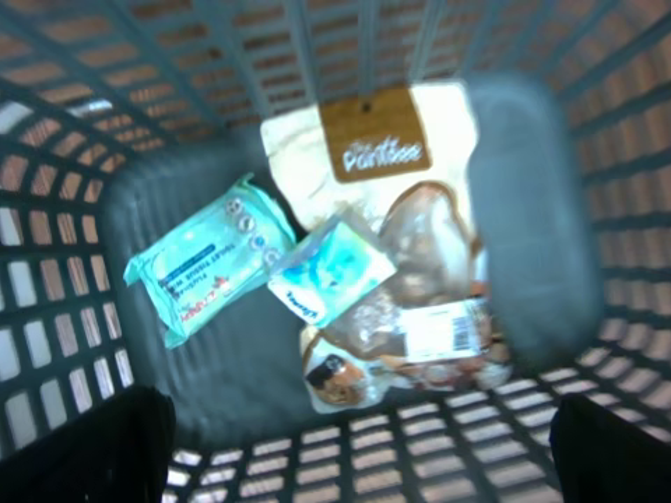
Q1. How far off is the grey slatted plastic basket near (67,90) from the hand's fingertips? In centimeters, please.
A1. 22.6 centimetres away.

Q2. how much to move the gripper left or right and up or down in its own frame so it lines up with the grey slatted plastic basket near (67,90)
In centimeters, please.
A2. Shift 14.6 centimetres left and 4.6 centimetres up.

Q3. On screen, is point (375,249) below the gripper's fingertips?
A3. No.

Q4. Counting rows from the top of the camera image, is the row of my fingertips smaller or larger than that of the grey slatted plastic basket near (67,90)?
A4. The row number is larger for the fingertips.

